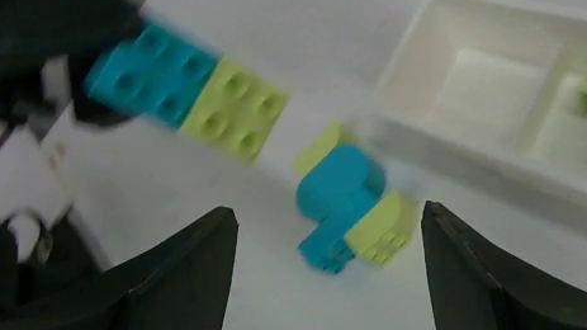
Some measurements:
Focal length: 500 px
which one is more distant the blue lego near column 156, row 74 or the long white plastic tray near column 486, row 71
the long white plastic tray
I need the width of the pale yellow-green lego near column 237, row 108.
2.9 cm
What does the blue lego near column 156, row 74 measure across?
3.1 cm
